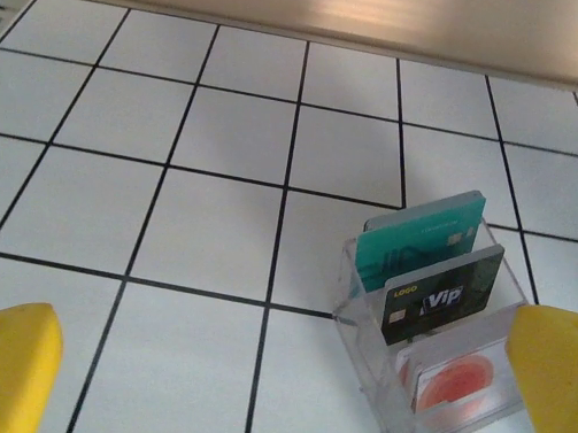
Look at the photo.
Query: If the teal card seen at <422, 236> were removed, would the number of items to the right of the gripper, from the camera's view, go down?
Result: yes
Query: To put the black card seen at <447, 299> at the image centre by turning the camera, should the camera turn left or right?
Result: right
